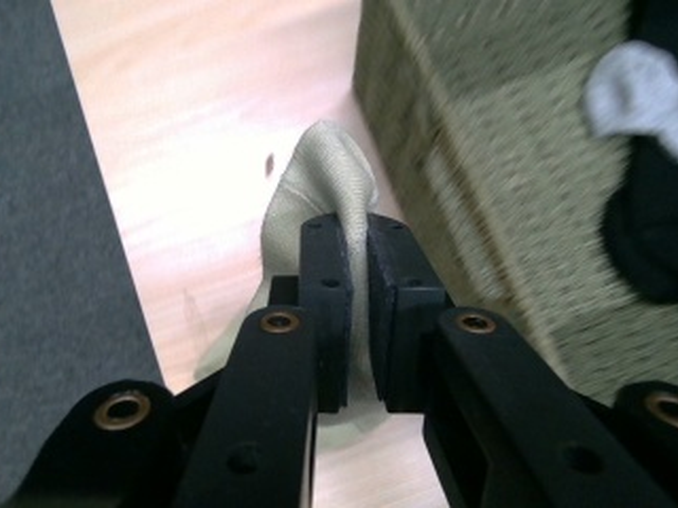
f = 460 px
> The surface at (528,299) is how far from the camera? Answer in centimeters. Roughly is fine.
Roughly 19 cm.
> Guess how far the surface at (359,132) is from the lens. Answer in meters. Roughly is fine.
The camera is 0.32 m from the surface at (359,132).
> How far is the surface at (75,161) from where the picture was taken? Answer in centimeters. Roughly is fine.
94 cm or so.
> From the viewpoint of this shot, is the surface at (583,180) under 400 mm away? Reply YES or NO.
YES.
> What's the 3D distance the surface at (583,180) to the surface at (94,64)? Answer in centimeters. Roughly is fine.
They're about 35 cm apart.
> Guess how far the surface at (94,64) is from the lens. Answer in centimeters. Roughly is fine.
It's roughly 32 cm from the lens.
